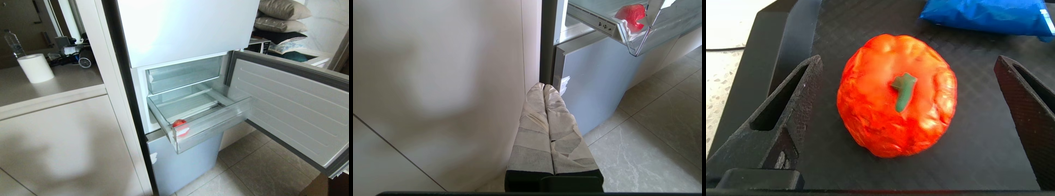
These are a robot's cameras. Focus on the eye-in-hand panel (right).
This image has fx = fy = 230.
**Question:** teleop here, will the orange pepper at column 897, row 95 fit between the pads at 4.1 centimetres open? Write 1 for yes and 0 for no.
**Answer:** 0

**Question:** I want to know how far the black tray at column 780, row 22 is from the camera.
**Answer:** 18.4 centimetres

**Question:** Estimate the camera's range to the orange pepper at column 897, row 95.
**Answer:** 12.9 centimetres

